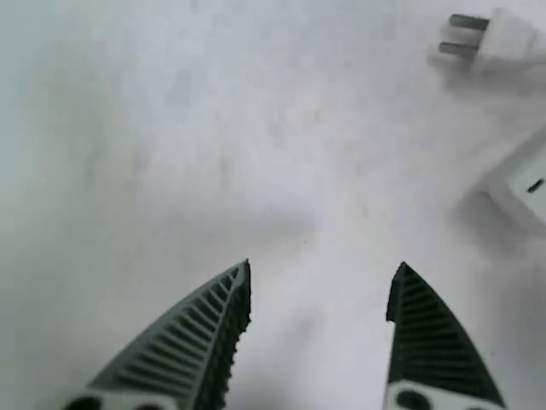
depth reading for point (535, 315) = 14.6 centimeters
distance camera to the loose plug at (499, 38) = 14.0 centimeters
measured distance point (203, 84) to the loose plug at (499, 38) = 11.1 centimeters
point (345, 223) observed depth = 15.1 centimeters
